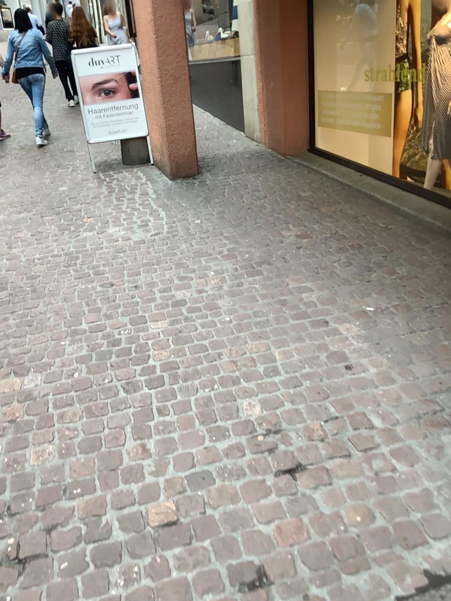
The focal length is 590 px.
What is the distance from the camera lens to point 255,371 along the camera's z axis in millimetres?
2674

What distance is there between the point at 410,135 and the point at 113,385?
3.42 m

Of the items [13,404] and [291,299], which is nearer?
[13,404]

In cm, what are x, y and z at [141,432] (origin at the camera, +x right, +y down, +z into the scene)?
(-34, 53, 235)

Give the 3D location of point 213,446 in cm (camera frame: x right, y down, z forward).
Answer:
(-5, 56, 225)

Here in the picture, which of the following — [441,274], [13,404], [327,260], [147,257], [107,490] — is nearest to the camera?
[107,490]

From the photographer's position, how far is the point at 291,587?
170 cm

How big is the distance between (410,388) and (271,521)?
0.91 m

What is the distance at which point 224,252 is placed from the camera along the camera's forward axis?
12.8ft

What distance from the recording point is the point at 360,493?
6.56 ft

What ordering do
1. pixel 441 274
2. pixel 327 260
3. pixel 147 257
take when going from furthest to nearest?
pixel 147 257 > pixel 327 260 > pixel 441 274

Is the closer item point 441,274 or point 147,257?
point 441,274

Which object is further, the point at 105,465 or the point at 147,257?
the point at 147,257

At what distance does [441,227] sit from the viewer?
3.98 metres

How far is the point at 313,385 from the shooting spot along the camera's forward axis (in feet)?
8.37

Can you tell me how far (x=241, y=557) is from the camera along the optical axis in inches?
70.8

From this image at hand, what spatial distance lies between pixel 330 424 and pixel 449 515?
555 mm

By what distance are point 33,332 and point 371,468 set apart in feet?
6.33

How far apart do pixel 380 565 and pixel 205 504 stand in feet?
1.91

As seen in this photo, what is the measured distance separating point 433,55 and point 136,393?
11.7 ft

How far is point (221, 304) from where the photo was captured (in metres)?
3.27

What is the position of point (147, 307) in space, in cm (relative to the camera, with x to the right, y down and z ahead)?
(-44, 4, 331)

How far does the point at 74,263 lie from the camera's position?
3955 millimetres
